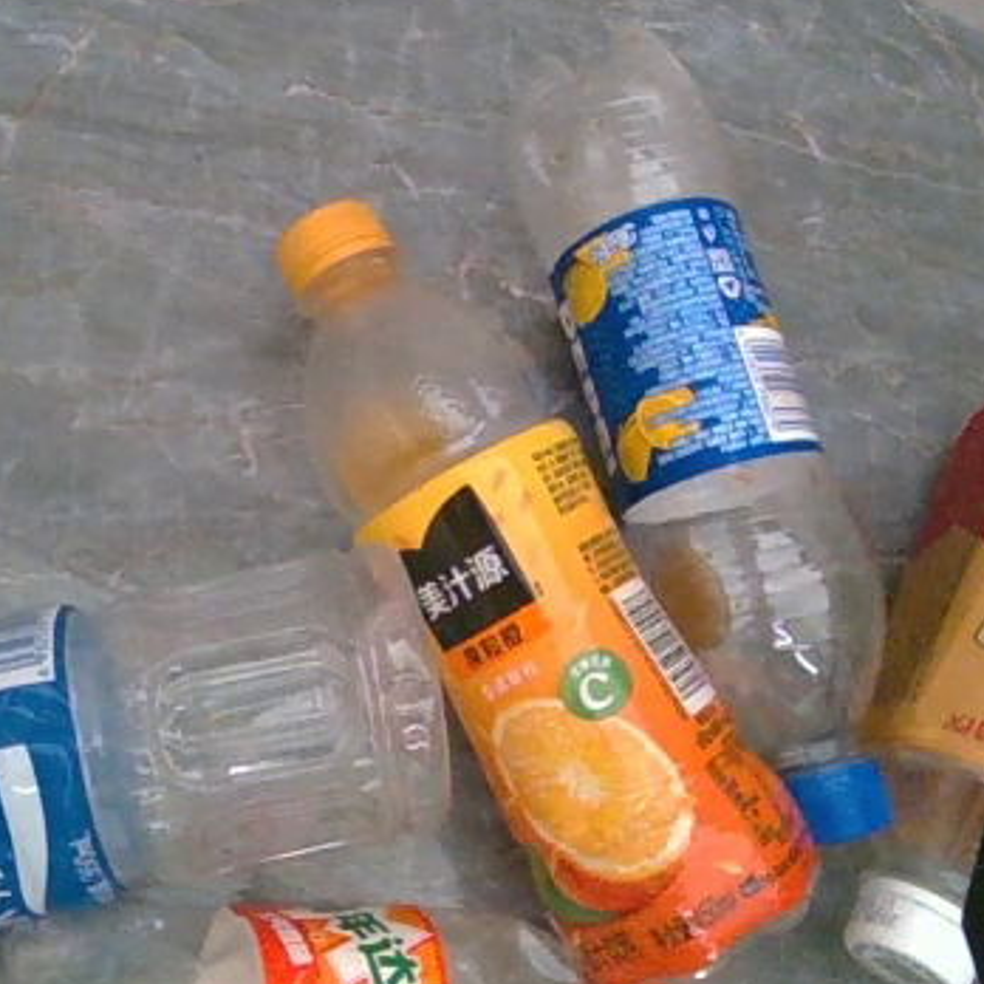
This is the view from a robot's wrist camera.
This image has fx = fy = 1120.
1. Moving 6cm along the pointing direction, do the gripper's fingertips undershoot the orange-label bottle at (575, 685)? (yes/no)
yes
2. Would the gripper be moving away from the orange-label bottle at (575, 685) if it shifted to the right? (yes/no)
no
